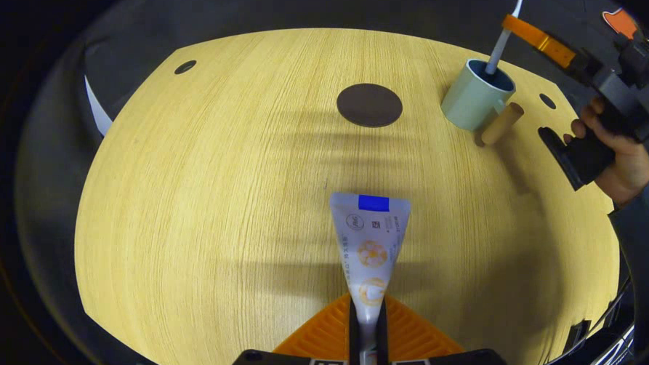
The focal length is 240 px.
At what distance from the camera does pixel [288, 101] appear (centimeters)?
Its depth is about 28 cm.
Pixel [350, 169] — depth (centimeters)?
I'd say 24 cm.
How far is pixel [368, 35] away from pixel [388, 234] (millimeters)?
roughly 431 mm
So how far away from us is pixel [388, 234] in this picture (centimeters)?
Approximately 12 cm.
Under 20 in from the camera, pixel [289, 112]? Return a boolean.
True
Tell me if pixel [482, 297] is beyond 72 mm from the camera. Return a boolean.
True
